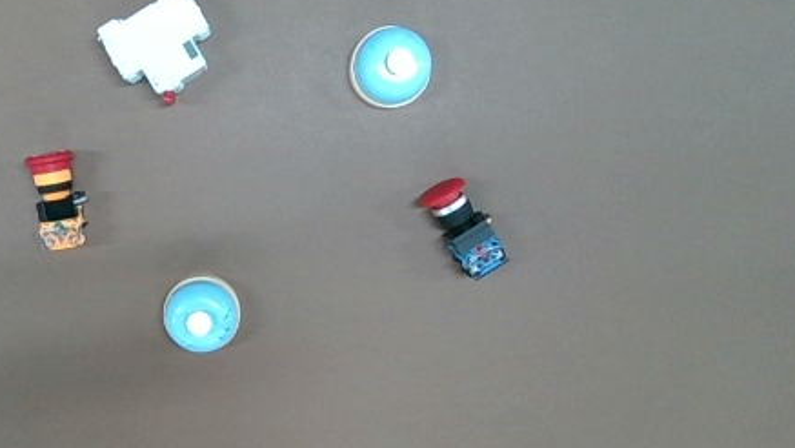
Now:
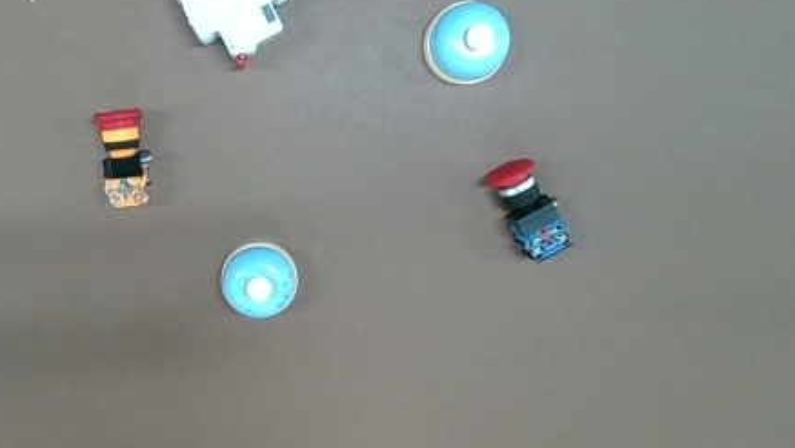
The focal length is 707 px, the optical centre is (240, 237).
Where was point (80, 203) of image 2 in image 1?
[17, 247]
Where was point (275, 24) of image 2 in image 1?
[198, 60]
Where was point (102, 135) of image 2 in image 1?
[35, 179]
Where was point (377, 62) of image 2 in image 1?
[304, 91]
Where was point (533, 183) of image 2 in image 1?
[465, 201]
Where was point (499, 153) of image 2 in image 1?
[431, 174]
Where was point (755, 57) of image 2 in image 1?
[673, 65]
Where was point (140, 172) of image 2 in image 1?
[75, 213]
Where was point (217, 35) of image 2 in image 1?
[141, 74]
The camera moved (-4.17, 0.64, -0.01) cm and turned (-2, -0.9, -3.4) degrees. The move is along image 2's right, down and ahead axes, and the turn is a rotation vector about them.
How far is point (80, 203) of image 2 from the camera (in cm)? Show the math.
Match in image 1: (17, 247)
Lens distortion: small
Corrected for the turn = (17, 247) rotated by (2, 0.9, 3.4) degrees = (30, 209)
Disparity in x = 30 - 80 = -50 px
Pixels from centre = 30 - 240 = -210 px
Depth = (focal length * move right - pixels from centre * move ahead) / disparity = (707 * (-4.17) - (-210) * (-0.01)) / (-50) = (-2948.19 - 2.1) / (-50) = -2950.29 / (-50) = 59.0 cm
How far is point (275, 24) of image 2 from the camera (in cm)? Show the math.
Match in image 1: (198, 60)
Lens distortion: small
Corrected for the turn = (198, 60) rotated by (2, 0.9, 3.4) degrees = (220, 32)
Disparity in x = 220 - 275 = -55 px
Pixels from centre = 220 - 240 = -20 px
Depth = (focal length * move right - pixels from centre * move ahead) / disparity = (707 * (-4.17) - (-20) * (-0.01)) / (-55) = (-2948.19 - 0.2) / (-55) = -2948.39 / (-55) = 53.6 cm
